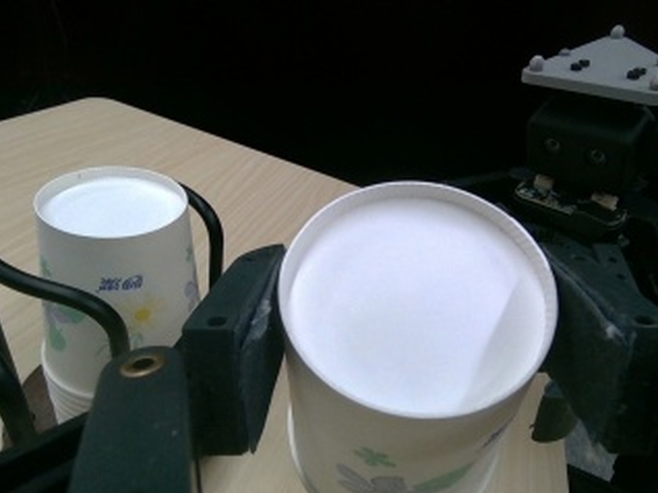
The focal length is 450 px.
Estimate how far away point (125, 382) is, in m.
0.063
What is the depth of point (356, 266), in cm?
8.8
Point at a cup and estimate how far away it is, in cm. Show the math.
Pixel: (419, 305)
Opposite edges: (285, 337), (550, 341)
Span in pixels = sqrt((550 - 285)^2 + (341 - 337)^2) = 265 px
True span: about 4.6 cm
Distance = focal length * true span / span in pixels = 450 * 4.6 / 265 = 7.8 cm
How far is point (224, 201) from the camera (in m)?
0.447
